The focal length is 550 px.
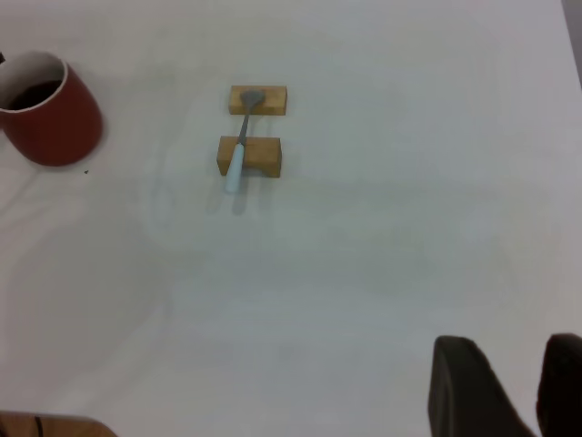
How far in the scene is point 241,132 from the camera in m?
0.570

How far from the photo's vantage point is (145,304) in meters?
0.500

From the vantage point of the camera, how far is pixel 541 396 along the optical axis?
0.129 m

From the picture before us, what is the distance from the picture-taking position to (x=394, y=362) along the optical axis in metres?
0.460

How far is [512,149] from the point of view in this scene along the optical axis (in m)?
0.555

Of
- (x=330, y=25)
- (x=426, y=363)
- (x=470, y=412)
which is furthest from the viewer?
(x=330, y=25)

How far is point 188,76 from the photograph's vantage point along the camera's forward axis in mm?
631

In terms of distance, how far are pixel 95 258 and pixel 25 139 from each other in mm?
136

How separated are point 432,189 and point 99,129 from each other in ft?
1.147

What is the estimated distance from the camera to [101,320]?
1.624 feet

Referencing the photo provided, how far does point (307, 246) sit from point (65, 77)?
0.914ft

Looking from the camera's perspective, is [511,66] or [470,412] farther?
[511,66]

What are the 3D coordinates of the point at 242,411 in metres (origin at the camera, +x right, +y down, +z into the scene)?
(-0.035, 0.153, 0.450)

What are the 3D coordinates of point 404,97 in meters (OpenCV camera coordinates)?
(0.127, -0.135, 0.596)

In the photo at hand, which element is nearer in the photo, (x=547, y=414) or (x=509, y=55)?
(x=547, y=414)

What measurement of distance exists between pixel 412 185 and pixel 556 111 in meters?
0.175

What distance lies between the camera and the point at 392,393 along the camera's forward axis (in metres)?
0.449

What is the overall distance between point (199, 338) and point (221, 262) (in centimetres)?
7.3

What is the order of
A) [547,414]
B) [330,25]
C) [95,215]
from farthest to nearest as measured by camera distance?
[330,25] > [95,215] > [547,414]

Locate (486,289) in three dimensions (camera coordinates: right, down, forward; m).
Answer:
(0.175, 0.058, 0.486)

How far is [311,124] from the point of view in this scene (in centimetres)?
58.7

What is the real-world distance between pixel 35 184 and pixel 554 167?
1.701ft
